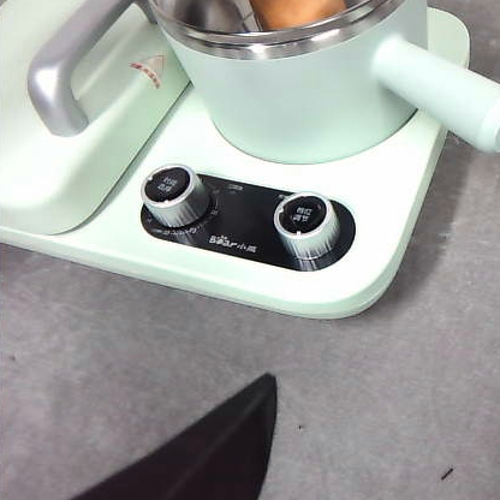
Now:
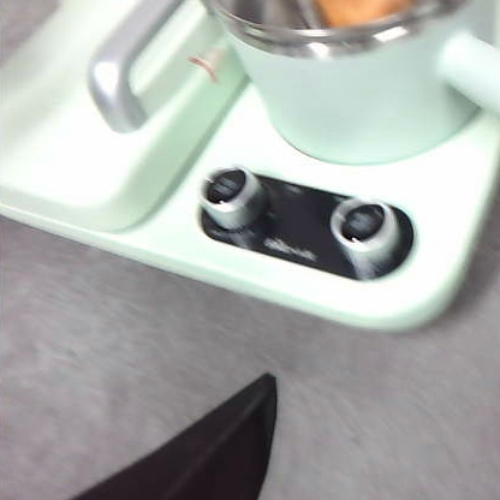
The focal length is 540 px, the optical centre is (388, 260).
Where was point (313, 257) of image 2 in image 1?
[256, 251]
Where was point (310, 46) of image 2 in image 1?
[250, 48]
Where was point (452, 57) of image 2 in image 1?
[384, 58]
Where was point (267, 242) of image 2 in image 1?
[210, 238]
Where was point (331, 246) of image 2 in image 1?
[274, 240]
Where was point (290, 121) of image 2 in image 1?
[231, 121]
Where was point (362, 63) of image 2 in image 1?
[300, 64]
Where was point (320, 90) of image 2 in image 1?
[259, 89]
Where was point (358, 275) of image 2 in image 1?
[301, 267]
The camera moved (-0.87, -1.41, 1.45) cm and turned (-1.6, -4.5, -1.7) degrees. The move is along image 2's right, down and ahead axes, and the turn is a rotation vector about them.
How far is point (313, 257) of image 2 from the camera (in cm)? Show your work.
Match in image 1: (256, 251)
Lens distortion: small
With the camera's turn undone = (256, 251) rotated by (1.6, 4.5, 1.7) degrees = (301, 233)
Disparity in y = 233 − 257 = -24 px
Pixels from centre = 233 − 260 = -27 px
Depth = (focal length × move down − pixels from centre × move ahead) / disparity = (540 × (-1.41) − (-27) × 1.45) / (-24) = (-761.4 − (-39.15)) / (-24) = -722.25 / (-24) = 30.1 cm
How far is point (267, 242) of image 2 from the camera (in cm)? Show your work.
Match in image 1: (210, 238)
Lens distortion: small
With the camera's turn undone = (210, 238) rotated by (1.6, 4.5, 1.7) degrees = (257, 219)
Disparity in y = 219 − 242 = -23 px
Pixels from centre = 219 − 260 = -41 px
Depth = (focal length × move down − pixels from centre × move ahead) / disparity = (540 × (-1.41) − (-41) × 1.45) / (-23) = (-761.4 − (-59.45)) / (-23) = -701.95 / (-23) = 30.5 cm
